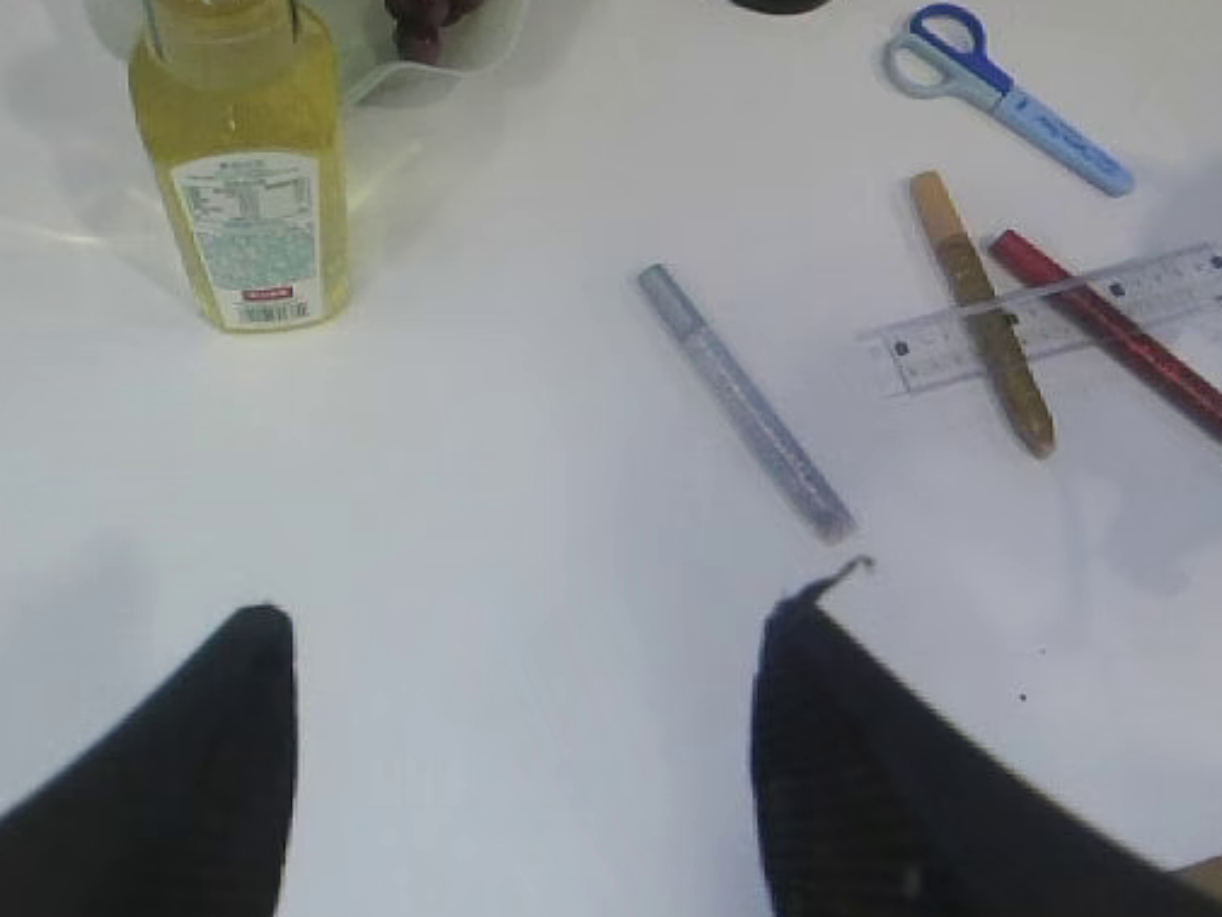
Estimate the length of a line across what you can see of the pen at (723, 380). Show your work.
Actual size ≈ 12.9 cm
Edges: (641, 271), (842, 539)
Size in pixels = sqrt((842 - 641)^2 + (539 - 271)^2) = 335 px
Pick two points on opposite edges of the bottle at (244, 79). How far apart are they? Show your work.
Actual size ≈ 5.9 cm
Edges: (129, 88), (336, 72)
Size in pixels = sqrt((336 - 129)^2 + (88 - 72)^2) = 208 px
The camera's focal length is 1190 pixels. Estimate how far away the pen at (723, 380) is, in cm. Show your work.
Depth = focal length * actual size / size in pixels = 1190 * 12.9 / 335 = 45.8 cm
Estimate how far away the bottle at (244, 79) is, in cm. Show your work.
Depth = focal length * actual size / size in pixels = 1190 * 5.9 / 208 = 33.8 cm
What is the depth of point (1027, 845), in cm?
7.7
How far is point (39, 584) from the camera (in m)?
0.42
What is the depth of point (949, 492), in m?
0.47
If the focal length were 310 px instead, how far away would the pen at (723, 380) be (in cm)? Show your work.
Depth = focal length * actual size / size in pixels = 310 * 12.9 / 335 = 11.9 cm
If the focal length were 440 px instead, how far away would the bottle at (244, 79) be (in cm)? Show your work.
Depth = focal length * actual size / size in pixels = 440 * 5.9 / 208 = 12.5 cm
